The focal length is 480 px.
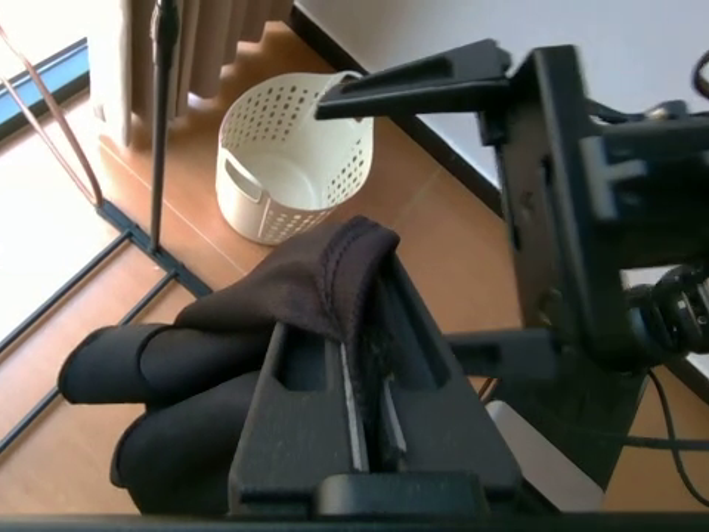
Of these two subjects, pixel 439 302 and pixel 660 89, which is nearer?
pixel 660 89

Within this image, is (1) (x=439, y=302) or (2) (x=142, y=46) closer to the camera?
(2) (x=142, y=46)

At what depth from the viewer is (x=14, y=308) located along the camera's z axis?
43.53 inches

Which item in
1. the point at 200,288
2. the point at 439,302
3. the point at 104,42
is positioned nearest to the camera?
the point at 104,42

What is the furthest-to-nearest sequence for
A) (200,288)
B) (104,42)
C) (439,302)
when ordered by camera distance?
1. (439,302)
2. (200,288)
3. (104,42)

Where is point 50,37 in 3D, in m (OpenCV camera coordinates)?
(-0.839, -0.634, 1.251)

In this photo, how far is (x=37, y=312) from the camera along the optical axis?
1.114 m

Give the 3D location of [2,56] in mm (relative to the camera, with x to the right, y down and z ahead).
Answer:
(-913, -544, 1159)

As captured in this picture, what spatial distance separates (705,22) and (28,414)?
1.787 m

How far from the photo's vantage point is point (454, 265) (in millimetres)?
1700

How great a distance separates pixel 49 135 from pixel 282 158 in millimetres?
676

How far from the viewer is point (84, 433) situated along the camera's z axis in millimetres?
1090

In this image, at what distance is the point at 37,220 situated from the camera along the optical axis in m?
1.191

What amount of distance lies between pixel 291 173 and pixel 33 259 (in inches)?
30.34

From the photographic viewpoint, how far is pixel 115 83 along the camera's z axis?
1.113m

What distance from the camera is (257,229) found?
131.0 cm

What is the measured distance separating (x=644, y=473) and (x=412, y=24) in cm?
161.4

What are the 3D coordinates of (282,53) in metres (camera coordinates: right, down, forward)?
(-0.260, -0.765, 1.717)

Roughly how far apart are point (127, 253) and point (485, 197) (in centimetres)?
125.1

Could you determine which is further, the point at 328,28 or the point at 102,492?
the point at 328,28

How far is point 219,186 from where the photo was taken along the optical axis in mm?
1299

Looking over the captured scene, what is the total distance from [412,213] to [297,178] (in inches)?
17.07

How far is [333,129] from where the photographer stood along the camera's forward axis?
1387 mm
